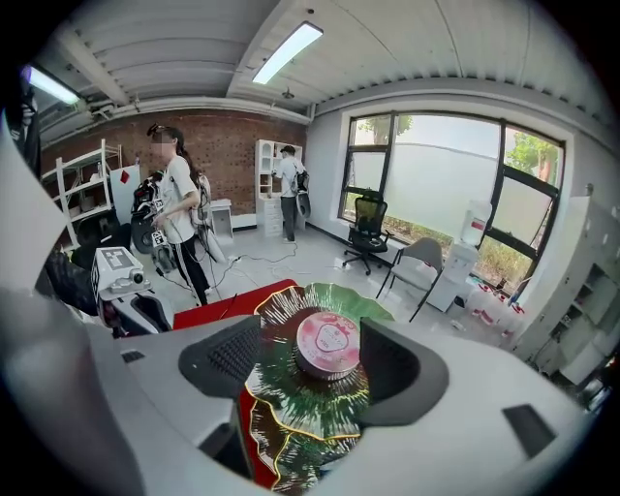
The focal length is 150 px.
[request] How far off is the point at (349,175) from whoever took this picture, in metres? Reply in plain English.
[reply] The point at (349,175) appears at a camera distance of 2.99 m.
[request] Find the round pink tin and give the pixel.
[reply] (327,341)
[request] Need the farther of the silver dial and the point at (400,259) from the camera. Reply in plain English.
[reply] I can't answer that: there isn't a silver dial in the photo.
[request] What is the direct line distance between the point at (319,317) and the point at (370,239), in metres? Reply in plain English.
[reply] A straight line from the point at (319,317) to the point at (370,239) would be 2.21 m long.
